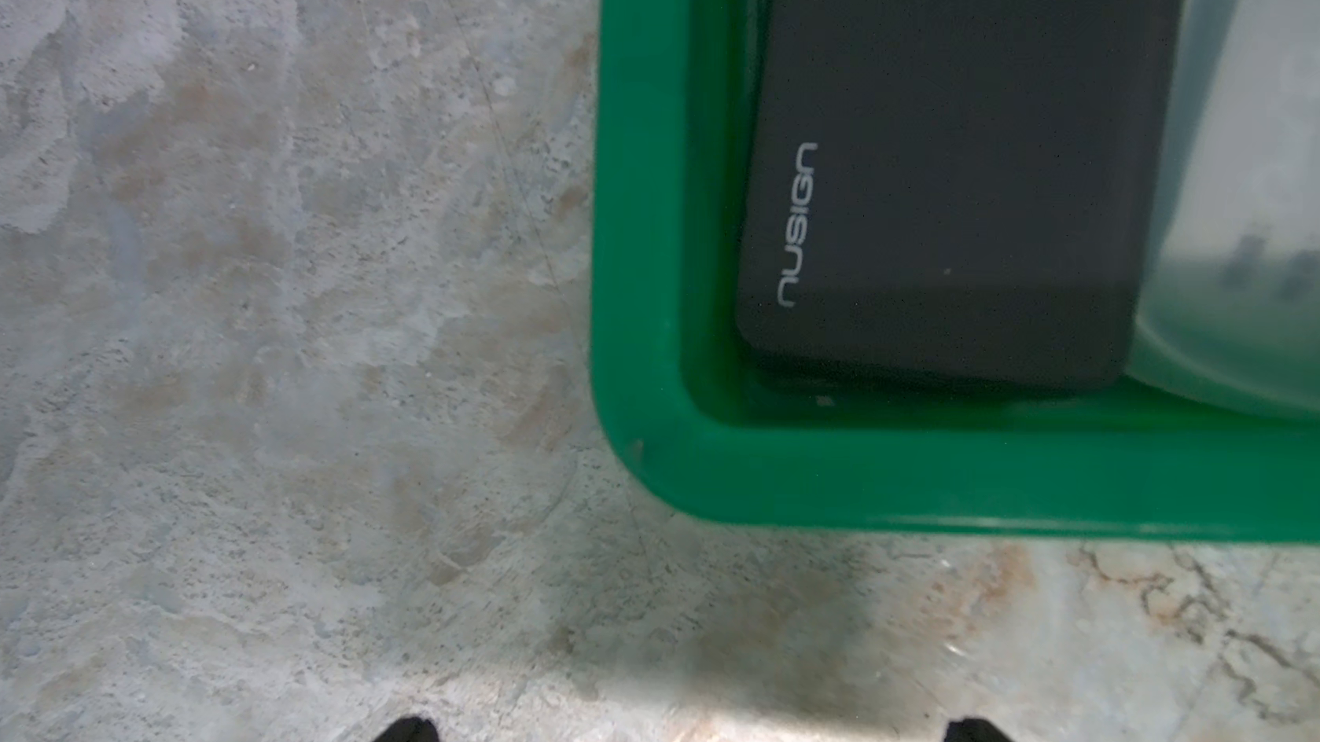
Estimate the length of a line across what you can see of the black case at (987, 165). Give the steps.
Physical span: about 6.8 cm
Edge pixels: (754, 142), (1153, 183)
Apparent span = sqrt((1153 - 754)^2 + (183 - 142)^2) = 401 px
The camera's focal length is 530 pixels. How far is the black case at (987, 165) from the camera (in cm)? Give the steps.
Depth = focal length * physical span / apparent span = 530 * 6.8 / 401 = 9.0 cm
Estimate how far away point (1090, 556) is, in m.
0.117
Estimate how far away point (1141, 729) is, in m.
0.116
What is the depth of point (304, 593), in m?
0.138
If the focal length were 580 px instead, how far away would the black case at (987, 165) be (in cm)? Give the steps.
Depth = focal length * physical span / apparent span = 580 * 6.8 / 401 = 9.8 cm
